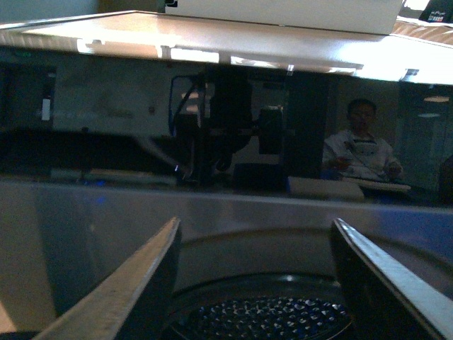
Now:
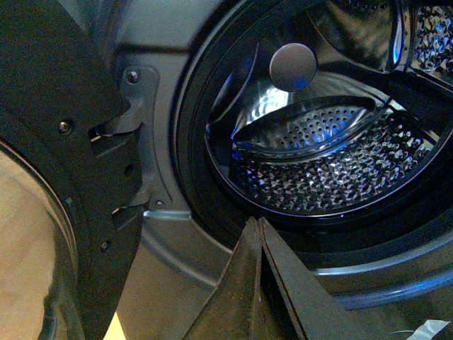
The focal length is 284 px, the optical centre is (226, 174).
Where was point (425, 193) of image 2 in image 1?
out of view
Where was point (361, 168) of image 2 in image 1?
hidden
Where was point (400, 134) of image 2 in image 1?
hidden
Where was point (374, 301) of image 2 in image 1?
out of view
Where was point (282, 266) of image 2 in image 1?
on the gripper
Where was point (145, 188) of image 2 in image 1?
out of view
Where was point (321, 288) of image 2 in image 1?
on the gripper
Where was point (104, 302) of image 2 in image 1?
out of view
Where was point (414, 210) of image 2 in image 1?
out of view
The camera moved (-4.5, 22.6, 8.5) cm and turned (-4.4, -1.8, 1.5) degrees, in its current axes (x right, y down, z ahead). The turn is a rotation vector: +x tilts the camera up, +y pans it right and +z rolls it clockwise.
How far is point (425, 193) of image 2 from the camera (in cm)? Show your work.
Match in image 1: out of view, so can't triangulate
Estimated depth: about 39.0 cm
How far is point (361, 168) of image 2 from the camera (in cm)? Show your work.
Match in image 1: hidden, so can't triangulate
Estimated depth: about 67.2 cm
